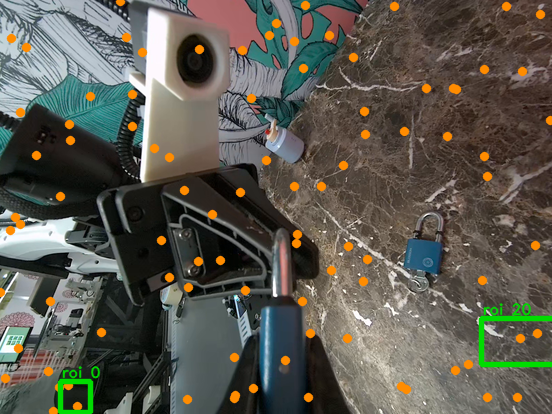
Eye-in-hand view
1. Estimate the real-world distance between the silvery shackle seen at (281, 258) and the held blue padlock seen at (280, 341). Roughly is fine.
1 inch
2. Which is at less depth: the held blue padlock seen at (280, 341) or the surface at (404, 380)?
the held blue padlock seen at (280, 341)
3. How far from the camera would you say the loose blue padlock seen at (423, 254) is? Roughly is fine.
11 inches
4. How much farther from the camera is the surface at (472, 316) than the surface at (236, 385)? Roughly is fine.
7 inches
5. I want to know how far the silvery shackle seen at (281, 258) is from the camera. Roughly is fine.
3 inches
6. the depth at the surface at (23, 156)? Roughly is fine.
6 inches
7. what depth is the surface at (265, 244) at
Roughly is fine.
4 inches
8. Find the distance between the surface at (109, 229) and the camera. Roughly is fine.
5 inches
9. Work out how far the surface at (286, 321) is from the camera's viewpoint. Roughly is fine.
3 inches
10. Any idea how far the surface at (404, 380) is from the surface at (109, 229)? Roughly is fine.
13 inches
